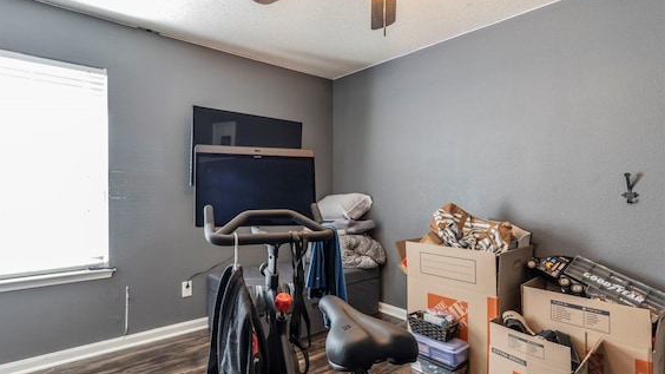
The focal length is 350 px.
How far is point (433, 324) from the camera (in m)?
2.166
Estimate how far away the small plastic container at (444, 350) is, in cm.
211.7
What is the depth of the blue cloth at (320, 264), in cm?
127.4
